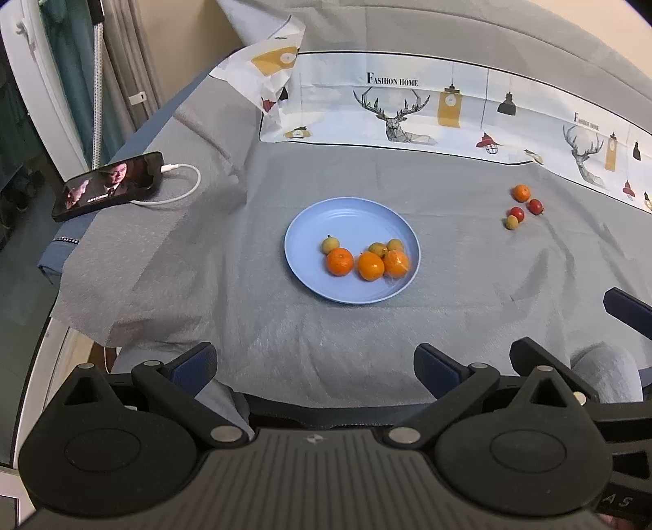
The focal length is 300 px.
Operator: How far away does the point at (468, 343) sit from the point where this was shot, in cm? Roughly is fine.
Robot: roughly 36 cm
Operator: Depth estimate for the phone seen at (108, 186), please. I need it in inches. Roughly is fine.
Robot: roughly 12 in
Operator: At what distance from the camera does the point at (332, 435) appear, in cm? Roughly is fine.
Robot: roughly 6 cm
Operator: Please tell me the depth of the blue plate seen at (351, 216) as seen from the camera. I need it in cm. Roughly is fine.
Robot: roughly 48 cm
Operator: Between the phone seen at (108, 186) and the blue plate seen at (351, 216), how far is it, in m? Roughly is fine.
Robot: roughly 0.36 m
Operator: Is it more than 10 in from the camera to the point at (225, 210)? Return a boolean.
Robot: true
